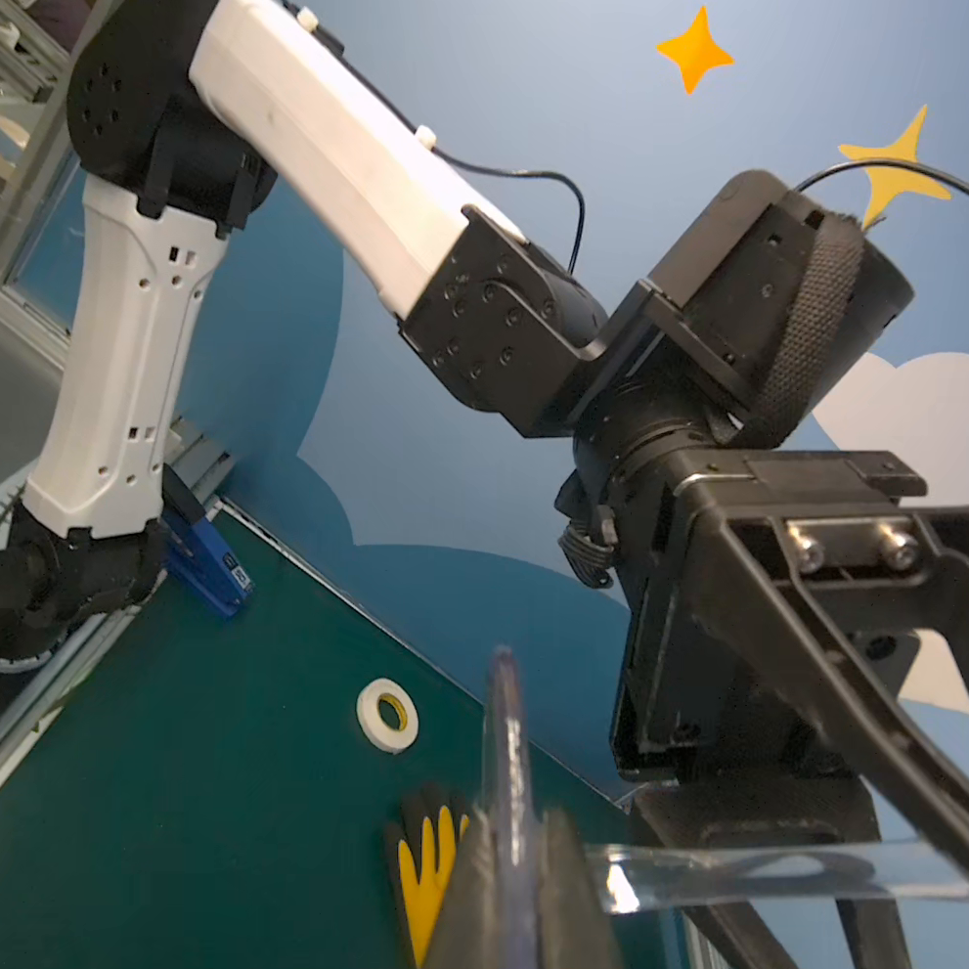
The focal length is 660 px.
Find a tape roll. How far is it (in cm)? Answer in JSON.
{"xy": [389, 715], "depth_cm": 73.7}
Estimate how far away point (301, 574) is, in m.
0.772
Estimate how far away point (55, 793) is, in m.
0.461
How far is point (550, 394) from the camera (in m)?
0.250
